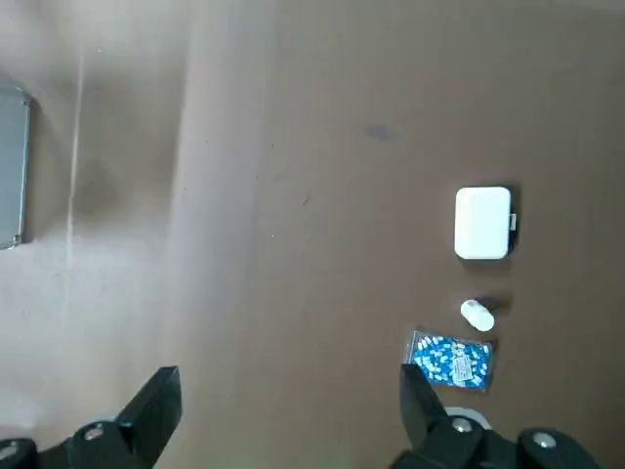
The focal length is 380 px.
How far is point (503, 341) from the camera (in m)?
0.62
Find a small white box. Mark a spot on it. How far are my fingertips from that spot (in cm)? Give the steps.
Where the fingertips would meet: at (293, 368), depth ~ 15.6 cm
Small white box: at (482, 207), depth ~ 55.8 cm
Ahead = object depth - fingertip depth = 55.8 - 15.6 = 40.2 cm
Right of the fingertips ~ 25.9 cm
Down from the fingertips ~ -9.7 cm
Distance = sqrt(ahead**2 + right**2 + down**2) = sqrt(40.2**2 + 25.9**2 + (-9.7)**2) = 48.8 cm
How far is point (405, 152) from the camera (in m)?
0.58
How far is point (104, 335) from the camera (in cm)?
64.0
